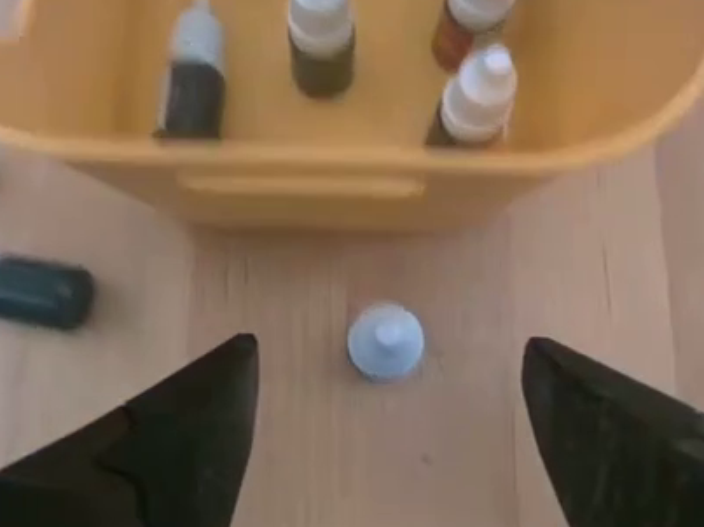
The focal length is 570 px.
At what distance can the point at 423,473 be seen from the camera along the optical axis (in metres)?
0.155

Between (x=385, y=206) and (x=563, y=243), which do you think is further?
(x=563, y=243)

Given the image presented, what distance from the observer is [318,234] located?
0.171m

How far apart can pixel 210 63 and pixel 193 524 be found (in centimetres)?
13.2

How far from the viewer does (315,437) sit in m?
0.157

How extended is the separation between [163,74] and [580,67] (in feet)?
0.403

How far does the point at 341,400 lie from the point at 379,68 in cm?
10.4

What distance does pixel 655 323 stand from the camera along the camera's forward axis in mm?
166

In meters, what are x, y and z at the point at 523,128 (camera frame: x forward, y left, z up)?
(0.163, -0.049, 0.038)

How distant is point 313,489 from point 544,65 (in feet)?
0.437

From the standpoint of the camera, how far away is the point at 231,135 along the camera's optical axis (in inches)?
6.90

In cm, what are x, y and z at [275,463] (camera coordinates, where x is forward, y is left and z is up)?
(15.5, 2.1, -5.5)

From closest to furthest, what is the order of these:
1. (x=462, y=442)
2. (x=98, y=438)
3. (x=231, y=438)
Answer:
1. (x=98, y=438)
2. (x=231, y=438)
3. (x=462, y=442)

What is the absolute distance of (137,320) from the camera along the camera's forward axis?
0.539 feet

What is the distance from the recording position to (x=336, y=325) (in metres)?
0.165

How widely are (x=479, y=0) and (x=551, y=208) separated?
0.064m

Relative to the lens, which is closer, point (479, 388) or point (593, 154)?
point (593, 154)

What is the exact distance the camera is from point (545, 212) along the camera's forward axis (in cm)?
17.4

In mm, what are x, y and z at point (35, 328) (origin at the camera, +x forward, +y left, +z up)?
(163, 93, -19)

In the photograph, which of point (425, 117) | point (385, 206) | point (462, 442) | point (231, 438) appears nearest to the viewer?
point (231, 438)

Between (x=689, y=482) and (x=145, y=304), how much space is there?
0.468ft

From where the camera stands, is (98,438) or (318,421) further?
(318,421)

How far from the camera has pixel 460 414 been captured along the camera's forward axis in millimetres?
159
